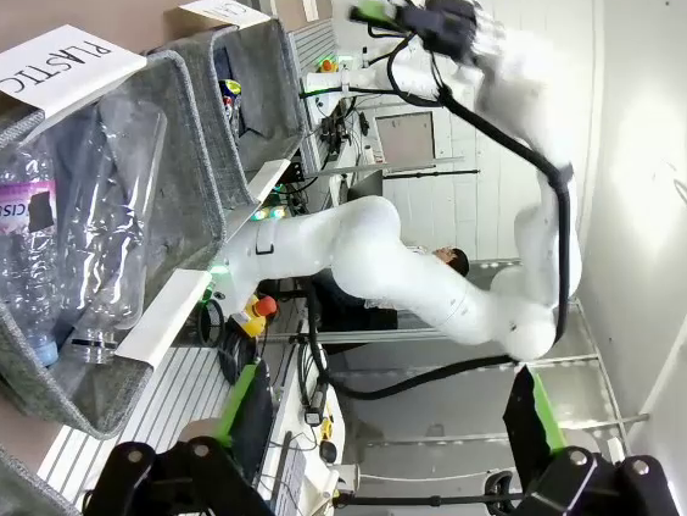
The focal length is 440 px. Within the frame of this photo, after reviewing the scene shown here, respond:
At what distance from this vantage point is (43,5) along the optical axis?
254 mm

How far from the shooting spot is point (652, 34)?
166.5cm

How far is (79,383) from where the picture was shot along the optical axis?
0.871 feet

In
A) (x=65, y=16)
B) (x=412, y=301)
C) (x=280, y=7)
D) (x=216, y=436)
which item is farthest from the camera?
(x=280, y=7)

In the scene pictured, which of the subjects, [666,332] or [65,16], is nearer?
[65,16]

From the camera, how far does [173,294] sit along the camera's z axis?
1.206 feet

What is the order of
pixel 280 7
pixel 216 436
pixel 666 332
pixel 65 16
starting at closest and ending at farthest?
pixel 216 436, pixel 65 16, pixel 280 7, pixel 666 332

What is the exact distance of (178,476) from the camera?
0.300 ft

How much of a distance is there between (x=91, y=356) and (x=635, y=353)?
2.780 meters

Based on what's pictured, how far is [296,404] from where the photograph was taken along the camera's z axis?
95.4cm

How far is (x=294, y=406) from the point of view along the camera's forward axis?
3.058 feet

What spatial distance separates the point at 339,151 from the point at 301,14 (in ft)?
1.872

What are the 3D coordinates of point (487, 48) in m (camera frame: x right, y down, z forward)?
(0.201, -0.295, 0.550)

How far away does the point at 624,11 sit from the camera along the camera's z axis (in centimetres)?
184.0

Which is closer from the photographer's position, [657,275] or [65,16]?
[65,16]

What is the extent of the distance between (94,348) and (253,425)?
231 millimetres

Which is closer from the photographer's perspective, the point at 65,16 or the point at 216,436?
the point at 216,436

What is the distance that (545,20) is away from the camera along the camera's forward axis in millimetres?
2128

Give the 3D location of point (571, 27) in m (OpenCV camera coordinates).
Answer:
(1.336, -1.372, 2.120)

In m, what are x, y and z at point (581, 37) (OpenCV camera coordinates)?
(1.408, -1.328, 2.139)

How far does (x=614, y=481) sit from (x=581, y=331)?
319.0 cm

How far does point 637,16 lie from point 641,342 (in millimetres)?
1849

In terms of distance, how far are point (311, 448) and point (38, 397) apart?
34.17 inches
